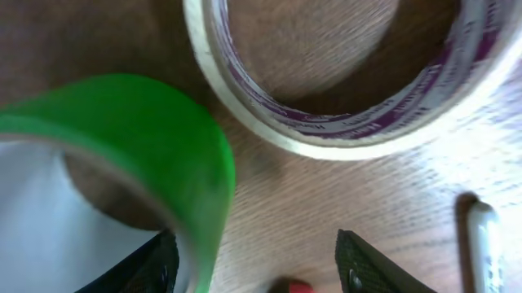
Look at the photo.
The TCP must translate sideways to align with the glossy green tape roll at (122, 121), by 1.5 in left.
